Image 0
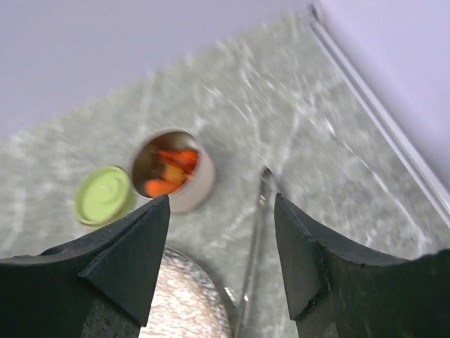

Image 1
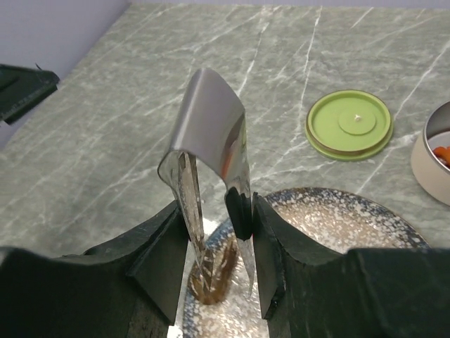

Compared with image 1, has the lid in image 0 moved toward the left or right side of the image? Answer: left
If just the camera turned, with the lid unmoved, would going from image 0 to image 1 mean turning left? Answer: yes
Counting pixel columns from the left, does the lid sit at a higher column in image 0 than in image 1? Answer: no
